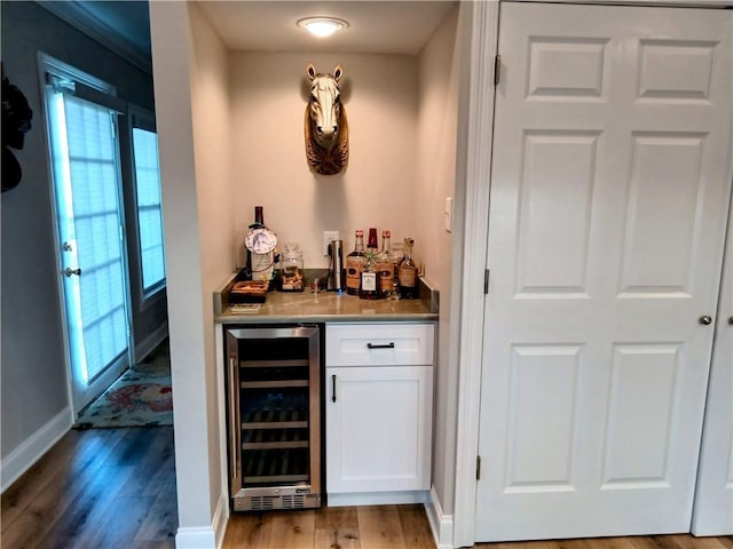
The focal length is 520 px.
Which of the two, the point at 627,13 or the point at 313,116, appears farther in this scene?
the point at 313,116

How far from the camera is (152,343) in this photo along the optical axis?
4402mm

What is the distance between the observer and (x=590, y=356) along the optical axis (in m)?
1.98

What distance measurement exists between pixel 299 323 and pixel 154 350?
2.76 metres

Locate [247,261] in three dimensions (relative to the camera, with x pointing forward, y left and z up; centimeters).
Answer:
(258, 59, 7)

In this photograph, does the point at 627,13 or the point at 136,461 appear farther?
the point at 136,461

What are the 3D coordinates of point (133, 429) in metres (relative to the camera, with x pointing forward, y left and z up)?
(2.99, 1.34, -0.89)

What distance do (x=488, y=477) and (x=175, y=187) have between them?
1.60 metres

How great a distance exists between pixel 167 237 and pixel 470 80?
1167mm

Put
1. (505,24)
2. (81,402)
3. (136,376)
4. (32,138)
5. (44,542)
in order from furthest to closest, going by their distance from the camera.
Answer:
(136,376) > (81,402) > (32,138) > (44,542) > (505,24)

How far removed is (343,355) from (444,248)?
607 millimetres

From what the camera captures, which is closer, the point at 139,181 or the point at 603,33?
the point at 603,33

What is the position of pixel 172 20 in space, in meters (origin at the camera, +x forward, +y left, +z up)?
(1.67, 0.63, 0.82)

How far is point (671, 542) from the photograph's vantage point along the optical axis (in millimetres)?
2109

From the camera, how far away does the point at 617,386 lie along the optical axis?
2.01 metres

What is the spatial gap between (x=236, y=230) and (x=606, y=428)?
6.12 feet

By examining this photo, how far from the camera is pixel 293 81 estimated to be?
251 centimetres

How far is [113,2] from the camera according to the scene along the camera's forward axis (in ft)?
9.50

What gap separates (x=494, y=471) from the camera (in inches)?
80.4

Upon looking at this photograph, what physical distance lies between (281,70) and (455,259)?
52.1 inches

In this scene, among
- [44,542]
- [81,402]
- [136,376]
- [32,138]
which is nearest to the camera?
[44,542]

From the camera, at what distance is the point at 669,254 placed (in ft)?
6.34

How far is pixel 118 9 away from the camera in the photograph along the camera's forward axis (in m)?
3.03
